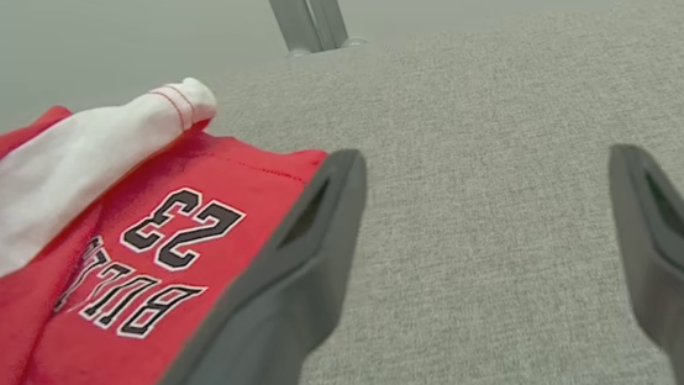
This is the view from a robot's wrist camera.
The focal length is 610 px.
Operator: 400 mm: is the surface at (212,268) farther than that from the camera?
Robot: no
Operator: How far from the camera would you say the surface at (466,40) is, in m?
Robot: ~0.376 m
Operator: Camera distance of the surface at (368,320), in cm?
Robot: ~22.1 cm
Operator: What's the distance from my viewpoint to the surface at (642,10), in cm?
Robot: ~35.0 cm
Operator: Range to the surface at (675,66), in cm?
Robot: ~28.3 cm
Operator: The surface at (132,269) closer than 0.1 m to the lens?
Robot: no
